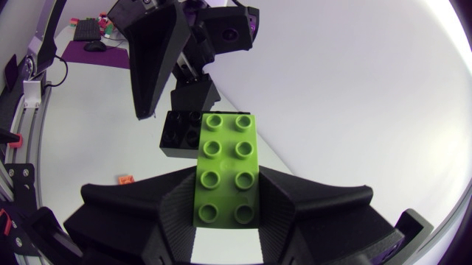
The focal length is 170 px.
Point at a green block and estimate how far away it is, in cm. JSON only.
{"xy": [226, 185], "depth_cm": 8.5}
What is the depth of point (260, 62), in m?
0.837
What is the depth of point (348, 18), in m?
0.516
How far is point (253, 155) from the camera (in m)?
0.092
